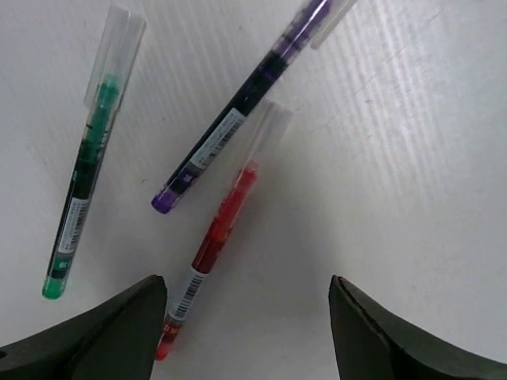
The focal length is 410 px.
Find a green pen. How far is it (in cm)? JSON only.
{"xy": [123, 31], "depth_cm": 16.8}
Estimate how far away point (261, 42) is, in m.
0.165
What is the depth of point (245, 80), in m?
0.169
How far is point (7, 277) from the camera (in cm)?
21.3
